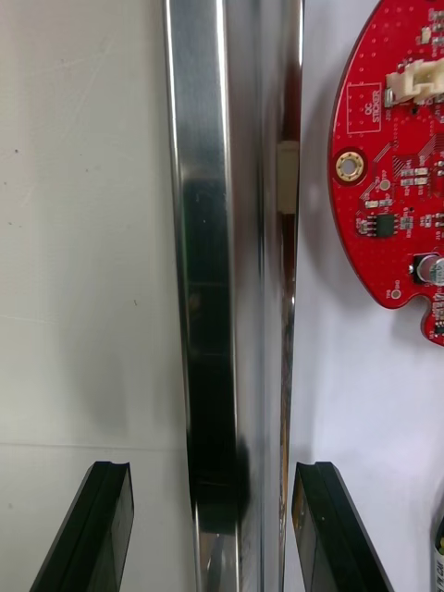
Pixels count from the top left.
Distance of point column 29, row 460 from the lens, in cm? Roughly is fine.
13 cm
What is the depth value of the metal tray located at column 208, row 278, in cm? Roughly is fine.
7 cm
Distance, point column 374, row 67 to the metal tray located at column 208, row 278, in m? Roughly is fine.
0.06 m
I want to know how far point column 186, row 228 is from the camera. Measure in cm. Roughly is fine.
7 cm
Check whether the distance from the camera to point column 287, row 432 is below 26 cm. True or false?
true
